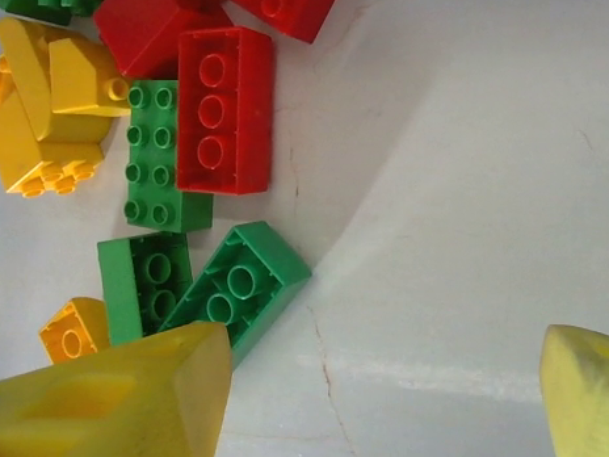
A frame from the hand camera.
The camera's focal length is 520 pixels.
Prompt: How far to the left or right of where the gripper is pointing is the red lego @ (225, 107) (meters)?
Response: left by 0.062 meters

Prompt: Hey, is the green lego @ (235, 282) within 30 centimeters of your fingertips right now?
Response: yes

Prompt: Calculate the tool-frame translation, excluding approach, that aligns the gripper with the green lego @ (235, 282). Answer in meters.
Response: left by 0.058 meters and down by 0.058 meters

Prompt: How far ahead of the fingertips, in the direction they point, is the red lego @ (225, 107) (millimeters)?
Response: 117 millimeters

